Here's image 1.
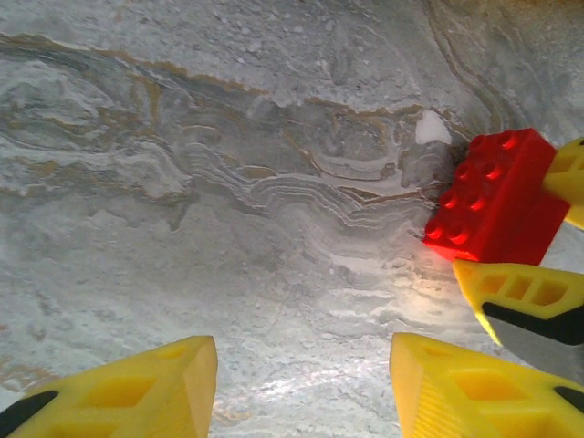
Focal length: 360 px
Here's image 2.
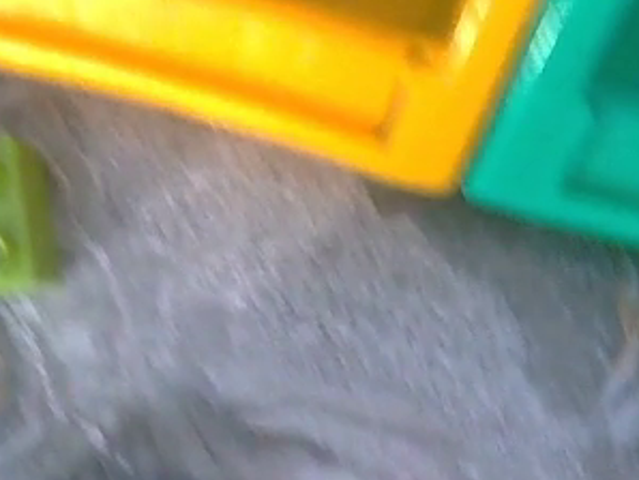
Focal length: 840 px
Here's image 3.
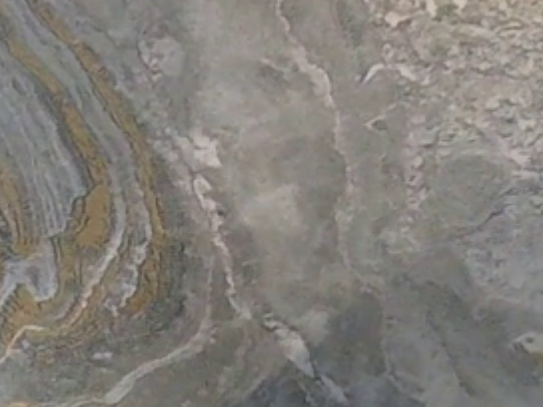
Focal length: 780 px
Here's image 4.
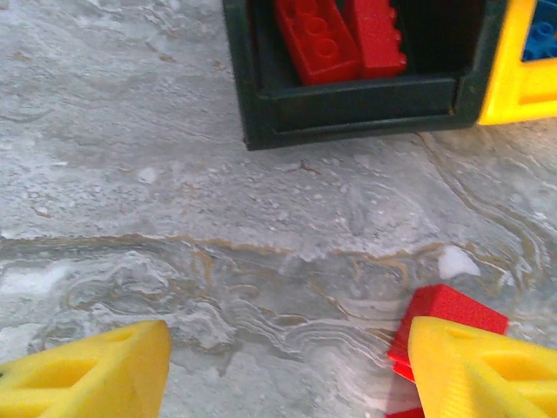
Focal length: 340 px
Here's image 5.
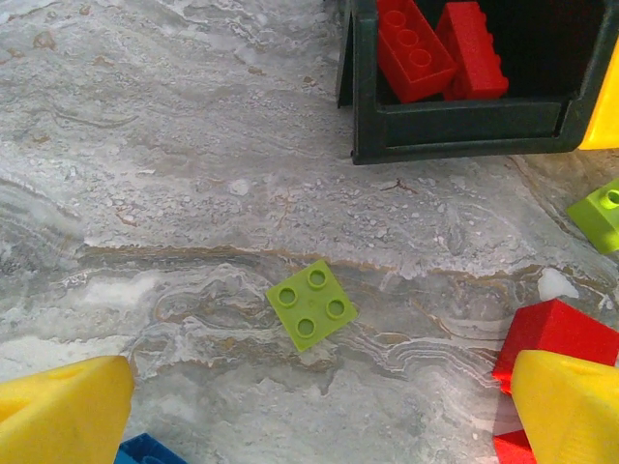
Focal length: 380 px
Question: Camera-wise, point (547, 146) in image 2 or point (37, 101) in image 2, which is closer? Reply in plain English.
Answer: Point (547, 146) in image 2 is closer to the camera.

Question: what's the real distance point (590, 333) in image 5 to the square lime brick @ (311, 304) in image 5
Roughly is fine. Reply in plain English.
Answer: The distance is about 122 mm.

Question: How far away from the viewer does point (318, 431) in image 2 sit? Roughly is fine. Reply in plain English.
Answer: The depth is 187 mm.

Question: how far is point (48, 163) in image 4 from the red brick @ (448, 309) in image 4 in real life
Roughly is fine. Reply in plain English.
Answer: 230 mm or so.

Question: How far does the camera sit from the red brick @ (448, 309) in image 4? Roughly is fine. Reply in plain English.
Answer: About 146 mm from the camera.

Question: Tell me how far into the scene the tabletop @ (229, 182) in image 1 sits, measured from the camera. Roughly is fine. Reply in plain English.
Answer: Its depth is about 155 mm.

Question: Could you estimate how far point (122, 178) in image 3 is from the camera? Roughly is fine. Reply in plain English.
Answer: Roughly 120 mm.

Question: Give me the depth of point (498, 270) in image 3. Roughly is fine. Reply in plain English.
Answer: 117 mm or so.

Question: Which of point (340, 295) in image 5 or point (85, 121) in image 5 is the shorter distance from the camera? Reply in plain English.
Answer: It looks like point (340, 295) in image 5 is nearer.

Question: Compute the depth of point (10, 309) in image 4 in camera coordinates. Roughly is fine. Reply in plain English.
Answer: About 178 mm from the camera.

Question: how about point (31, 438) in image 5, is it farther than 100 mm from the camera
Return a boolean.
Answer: false

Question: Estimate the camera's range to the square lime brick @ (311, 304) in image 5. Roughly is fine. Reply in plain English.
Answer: About 174 mm from the camera.

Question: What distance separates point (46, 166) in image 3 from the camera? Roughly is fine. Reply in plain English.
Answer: I'd estimate 120 mm.

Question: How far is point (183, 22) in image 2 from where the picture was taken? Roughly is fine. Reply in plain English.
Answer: That's 151 mm.

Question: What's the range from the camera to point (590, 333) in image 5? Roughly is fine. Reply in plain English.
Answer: 162 mm, roughly.

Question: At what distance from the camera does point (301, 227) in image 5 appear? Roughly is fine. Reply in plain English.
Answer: About 207 mm.

